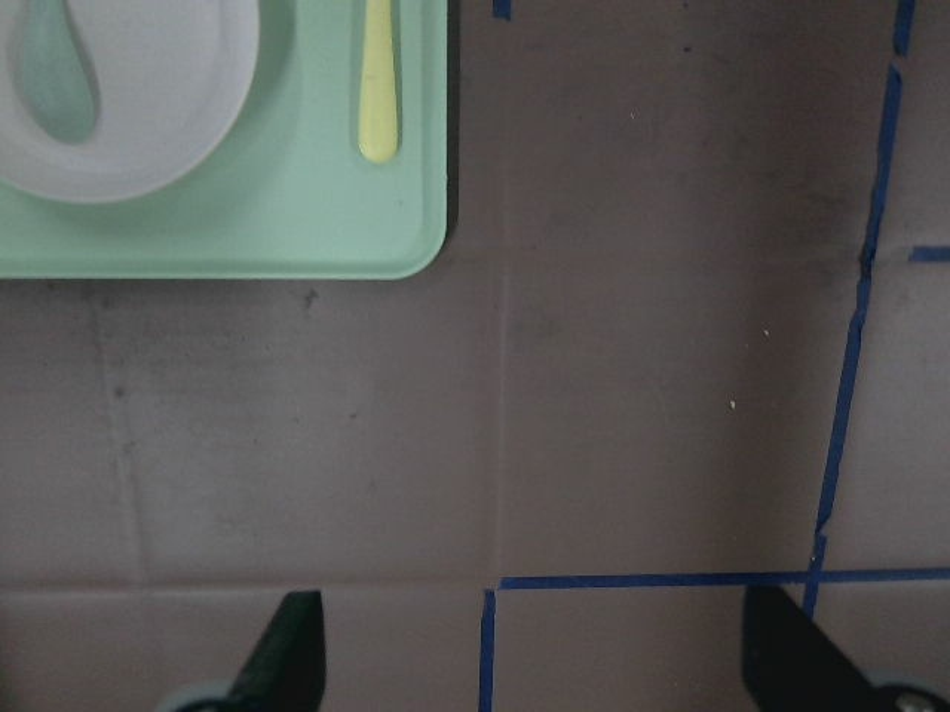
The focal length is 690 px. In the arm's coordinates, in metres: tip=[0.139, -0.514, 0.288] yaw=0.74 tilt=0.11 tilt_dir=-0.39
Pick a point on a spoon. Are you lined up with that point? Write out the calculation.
Spoon: pixel (54, 80)
Spot straight below the gripper: (478, 356)
Gap right in the picture ~ -0.235 m
Gap up in the picture ~ 0.167 m
Picture right, in the arm's axes = (cos(yaw), sin(yaw)) = (cos(0.74), sin(0.74)) = (0.738, 0.674)
Picture up, in the arm's axes = (-sin(yaw), cos(yaw)) = (-0.674, 0.738)
Move = gap right * picture right + gap up * picture up = -0.235 * (0.738, 0.674) + 0.167 * (-0.674, 0.738) = (-0.286, -0.035) m
Target = tip + move = (0.139, -0.514) + (-0.286, -0.035) = (-0.147, -0.549) m
Distance to move = sqrt((-0.286)**2 + (-0.035)**2) = 0.288 m
Lined up (within 0.02 m)? 0.288 >= 0.02, so no
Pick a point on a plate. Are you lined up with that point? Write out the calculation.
Plate: pixel (172, 60)
Spot straight below the gripper: (478, 356)
Gap right in the picture ~ -0.168 m
Gap up in the picture ~ 0.178 m
Picture right, in the arm's axes = (cos(yaw), sin(yaw)) = (cos(0.74), sin(0.74)) = (0.738, 0.674)
Picture up, in the arm's axes = (-sin(yaw), cos(yaw)) = (-0.674, 0.738)
Move = gap right * picture right + gap up * picture up = -0.168 * (0.738, 0.674) + 0.178 * (-0.674, 0.738) = (-0.244, 0.018) m
Target = tip + move = (0.139, -0.514) + (-0.244, 0.018) = (-0.105, -0.496) m
Distance to move = sqrt((-0.244)**2 + 0.018**2) = 0.245 m
Lined up (within 0.02 m)? 0.245 >= 0.02, so no
